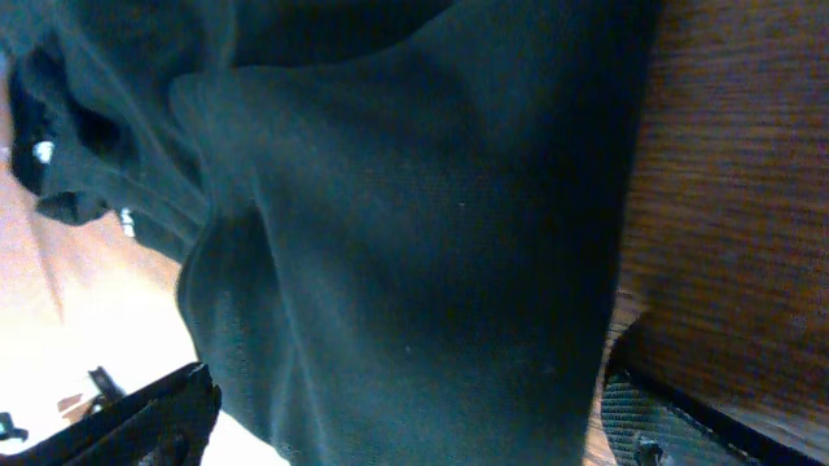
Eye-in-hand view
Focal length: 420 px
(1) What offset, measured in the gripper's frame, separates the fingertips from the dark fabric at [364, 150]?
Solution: 1.2 cm to the left; 4.6 cm up; 3.2 cm forward
